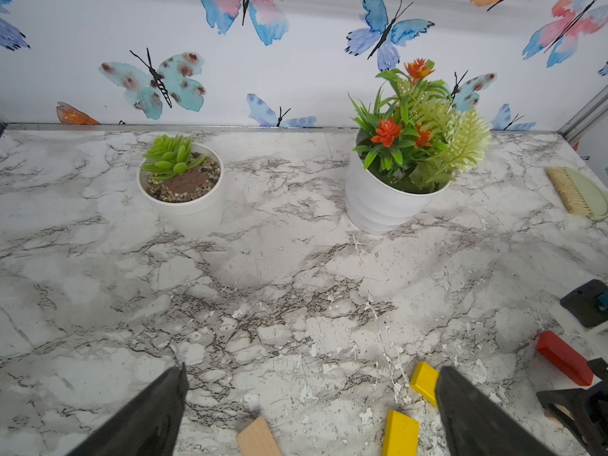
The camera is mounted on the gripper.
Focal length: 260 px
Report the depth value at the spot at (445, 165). ~27.8 cm
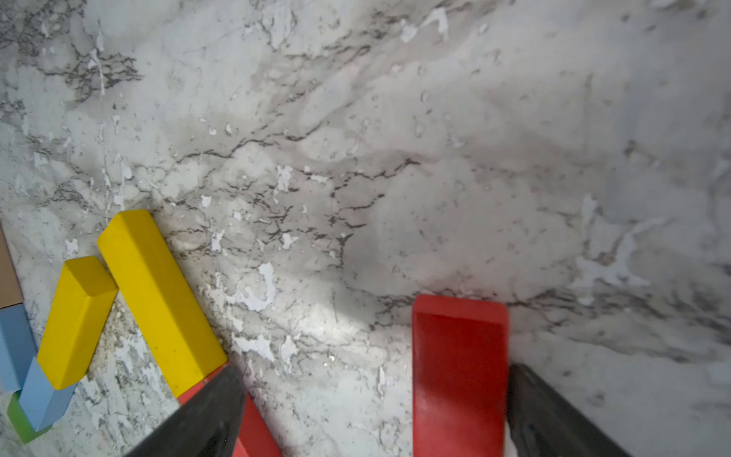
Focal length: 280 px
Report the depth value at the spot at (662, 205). ~7.8 cm
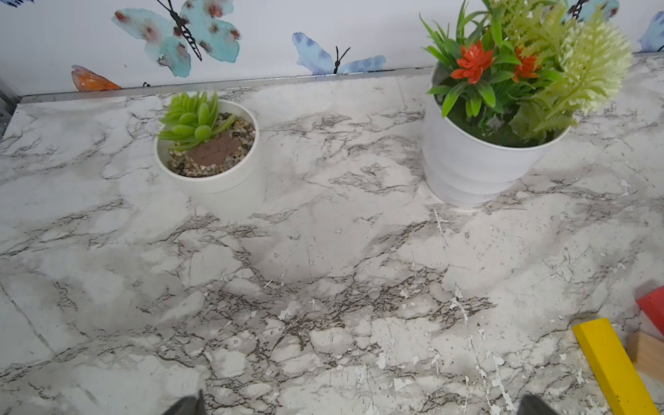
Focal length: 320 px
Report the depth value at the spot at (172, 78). ~49.1 cm
